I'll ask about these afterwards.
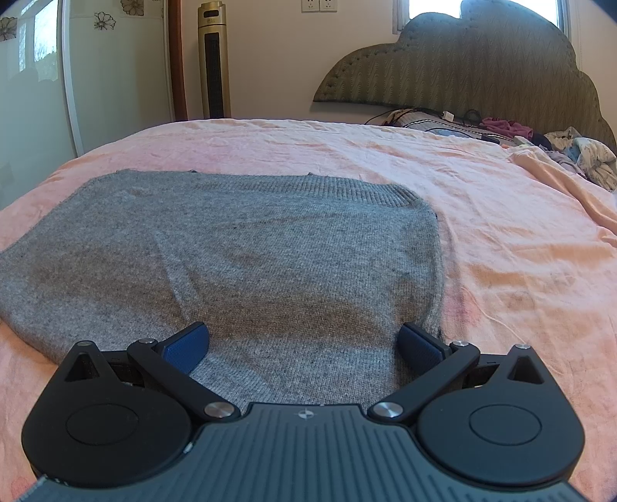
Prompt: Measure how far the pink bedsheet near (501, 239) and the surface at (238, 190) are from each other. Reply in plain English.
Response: The direct distance between the pink bedsheet near (501, 239) and the surface at (238, 190) works out to 9.9 inches.

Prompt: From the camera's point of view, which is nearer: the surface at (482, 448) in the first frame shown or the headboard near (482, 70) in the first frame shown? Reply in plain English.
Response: Looking at the surface at (482, 448) in the first frame shown and the headboard near (482, 70) in the first frame shown, the camera sits closer to the surface at (482, 448) in the first frame shown.

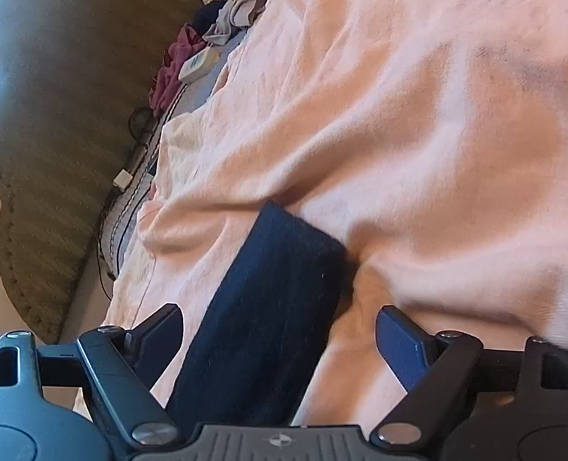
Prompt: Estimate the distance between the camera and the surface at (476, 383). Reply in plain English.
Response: Relative to the camera, the surface at (476, 383) sits at a depth of 3.2 inches.

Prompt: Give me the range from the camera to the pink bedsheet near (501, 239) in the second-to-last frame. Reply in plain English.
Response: The distance between the lens and the pink bedsheet near (501, 239) in the second-to-last frame is 8.3 inches.

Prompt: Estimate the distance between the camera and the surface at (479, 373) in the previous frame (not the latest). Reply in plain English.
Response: From the lens, the surface at (479, 373) in the previous frame (not the latest) is about 2.9 inches away.

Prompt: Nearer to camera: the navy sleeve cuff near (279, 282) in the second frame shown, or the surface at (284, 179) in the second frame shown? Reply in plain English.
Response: For the navy sleeve cuff near (279, 282) in the second frame shown versus the surface at (284, 179) in the second frame shown, closer to the camera is the navy sleeve cuff near (279, 282) in the second frame shown.

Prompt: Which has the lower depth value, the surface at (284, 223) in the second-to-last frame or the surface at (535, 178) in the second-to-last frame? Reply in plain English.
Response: Between the surface at (284, 223) in the second-to-last frame and the surface at (535, 178) in the second-to-last frame, the lens is nearest to the surface at (284, 223) in the second-to-last frame.

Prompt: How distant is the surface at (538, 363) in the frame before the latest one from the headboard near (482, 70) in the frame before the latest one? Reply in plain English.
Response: The Euclidean distance from the headboard near (482, 70) in the frame before the latest one to the surface at (538, 363) in the frame before the latest one measures 59.3 inches.

